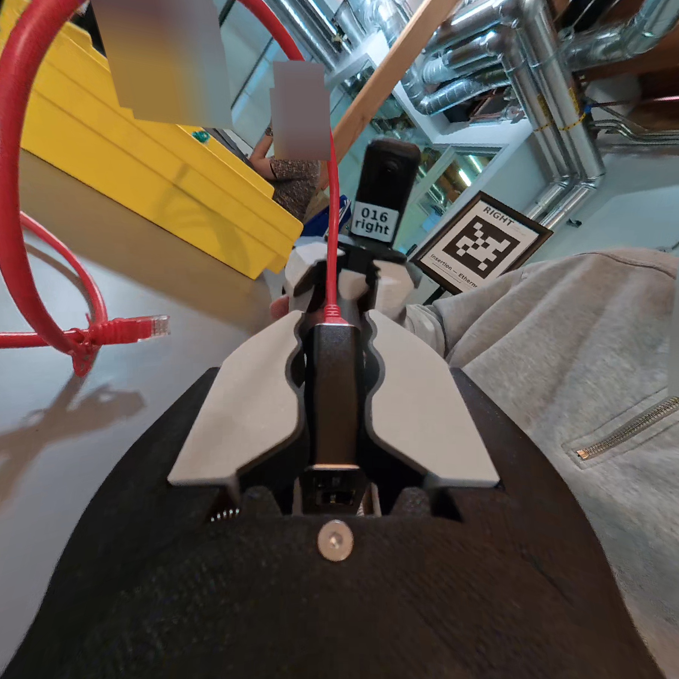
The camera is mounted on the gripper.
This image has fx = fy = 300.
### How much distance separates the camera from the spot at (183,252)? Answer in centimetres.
33.1 centimetres

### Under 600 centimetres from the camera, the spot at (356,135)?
Yes

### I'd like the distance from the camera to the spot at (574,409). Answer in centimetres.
27.0 centimetres

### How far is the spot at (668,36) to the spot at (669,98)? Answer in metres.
0.471 metres

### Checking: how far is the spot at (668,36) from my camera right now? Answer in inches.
74.7 inches

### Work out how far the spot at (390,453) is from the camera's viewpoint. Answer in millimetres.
68 millimetres

